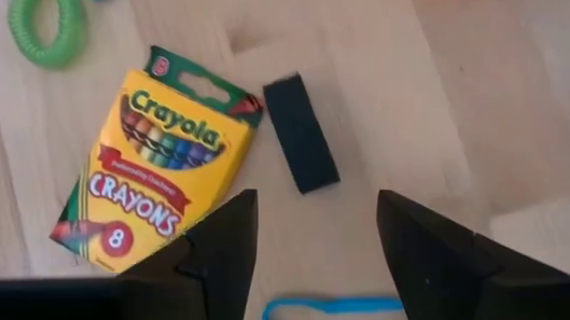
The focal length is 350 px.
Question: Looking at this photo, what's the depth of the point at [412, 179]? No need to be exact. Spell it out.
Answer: One hundred sixty-seven millimetres.

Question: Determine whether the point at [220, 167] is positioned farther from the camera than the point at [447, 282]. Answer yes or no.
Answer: Yes.

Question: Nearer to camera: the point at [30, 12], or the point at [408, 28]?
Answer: The point at [408, 28].

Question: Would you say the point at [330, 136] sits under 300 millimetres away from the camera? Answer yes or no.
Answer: Yes.

